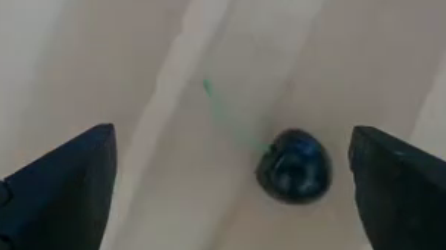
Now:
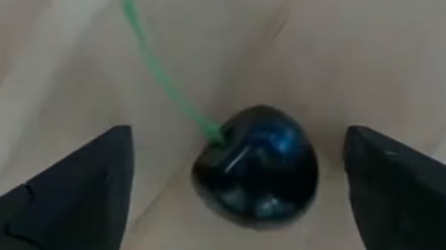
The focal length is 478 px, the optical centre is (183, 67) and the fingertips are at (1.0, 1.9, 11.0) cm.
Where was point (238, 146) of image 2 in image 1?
[281, 153]
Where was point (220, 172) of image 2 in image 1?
[272, 171]
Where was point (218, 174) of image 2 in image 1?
[271, 172]
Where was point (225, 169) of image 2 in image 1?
[275, 168]
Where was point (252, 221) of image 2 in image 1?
[293, 199]
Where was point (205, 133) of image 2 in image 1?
[259, 150]
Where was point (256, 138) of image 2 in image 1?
[292, 148]
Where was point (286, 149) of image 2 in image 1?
[310, 152]
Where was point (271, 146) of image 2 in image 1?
[301, 151]
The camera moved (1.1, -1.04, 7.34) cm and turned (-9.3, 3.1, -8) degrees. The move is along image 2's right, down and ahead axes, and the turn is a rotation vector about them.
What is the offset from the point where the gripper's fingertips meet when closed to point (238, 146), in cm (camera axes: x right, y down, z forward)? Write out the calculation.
In image 1: (281, 153)
Lens distortion: small
Corrected for the turn = (281, 153) rotated by (9.3, -3.1, 8) degrees = (246, 85)
Parallax in y = 85 - 146 = -61 px
Pixels from centre = 85 - 67 = 18 px
Depth = (focal length * move down - pixels from centre * move ahead) / parallax = (478 * (-1.04) - 18 * 7.34) / (-61) = (-497.12 - 132.12) / (-61) = -629.24 / (-61) = 10.3 cm
Right of the camera = (x - centre x) * depth / focal length = (238 - 183) * 10.3 / 478 = 1.2 cm
Down from the camera = (y - centre y) * depth / focal length = (146 - 67) * 10.3 / 478 = 1.7 cm
From the fingertips = (right, down, depth) - fingertips = (1.2, 1.7, 10.3) - (1.0, 1.9, 11.0) = (0.2, -0.2, -0.7) cm
Is that point where the fingertips would close? yes
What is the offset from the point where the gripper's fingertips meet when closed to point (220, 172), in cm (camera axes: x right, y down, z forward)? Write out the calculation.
In image 1: (272, 171)
Lens distortion: small
Corrected for the turn = (272, 171) rotated by (9.3, -3.1, 8) degrees = (234, 101)
Parallax in y = 101 - 172 = -71 px
Pixels from centre = 101 - 67 = 34 px
Depth = (focal length * move down - pixels from centre * move ahead) / parallax = (478 * (-1.04) - 34 * 7.34) / (-71) = (-497.12 - 249.56) / (-71) = -746.68 / (-71) = 10.5 cm
Right of the camera = (x - centre x) * depth / focal length = (220 - 183) * 10.5 / 478 = 0.8 cm
Down from the camera = (y - centre y) * depth / focal length = (172 - 67) * 10.5 / 478 = 2.3 cm
From the fingertips = (right, down, depth) - fingertips = (0.8, 2.3, 10.5) - (1.0, 1.9, 11.0) = (-0.2, 0.4, -0.5) cm
Is that point where the fingertips would close? yes
